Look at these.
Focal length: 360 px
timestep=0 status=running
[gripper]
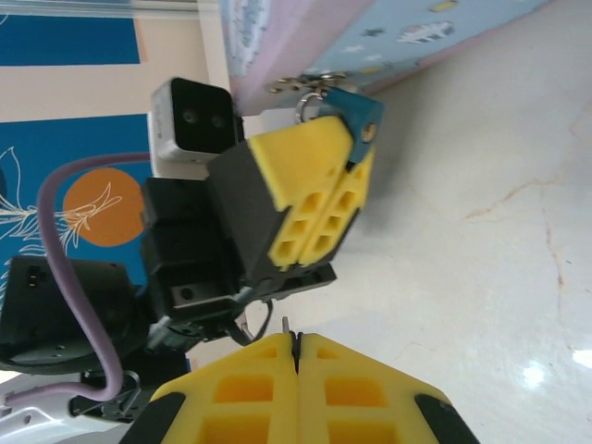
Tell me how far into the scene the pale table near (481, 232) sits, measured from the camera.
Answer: The pale table near (481, 232) appears at a camera distance of 152 millimeters.
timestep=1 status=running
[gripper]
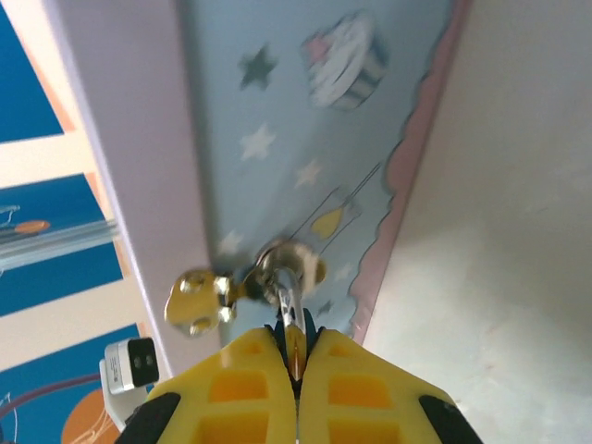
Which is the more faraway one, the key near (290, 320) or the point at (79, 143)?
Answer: Between the key near (290, 320) and the point at (79, 143), the greater distance from the camera belongs to the point at (79, 143).
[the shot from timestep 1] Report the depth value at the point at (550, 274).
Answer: The camera is separated from the point at (550, 274) by 74 millimeters.
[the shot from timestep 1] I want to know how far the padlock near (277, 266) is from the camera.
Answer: The padlock near (277, 266) is at a depth of 88 millimeters.
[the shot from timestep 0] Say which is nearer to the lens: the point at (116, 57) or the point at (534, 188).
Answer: Out of the point at (116, 57) and the point at (534, 188), closest to the camera is the point at (534, 188).
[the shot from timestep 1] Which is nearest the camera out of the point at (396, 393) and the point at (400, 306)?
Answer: From the camera's viewpoint, the closer of the point at (396, 393) and the point at (400, 306) is the point at (396, 393).
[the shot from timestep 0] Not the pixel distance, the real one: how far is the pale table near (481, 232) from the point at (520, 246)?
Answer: The direct distance between the pale table near (481, 232) and the point at (520, 246) works out to 18 millimeters.
